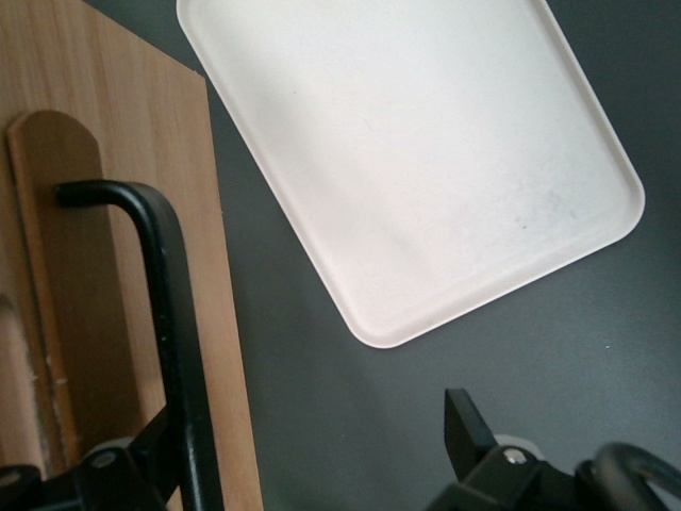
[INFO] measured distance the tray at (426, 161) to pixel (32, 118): 29.1 cm
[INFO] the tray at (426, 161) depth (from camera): 35.7 cm
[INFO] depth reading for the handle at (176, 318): 11.5 cm
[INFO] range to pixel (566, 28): 32.2 cm
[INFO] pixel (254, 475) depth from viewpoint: 23.5 cm
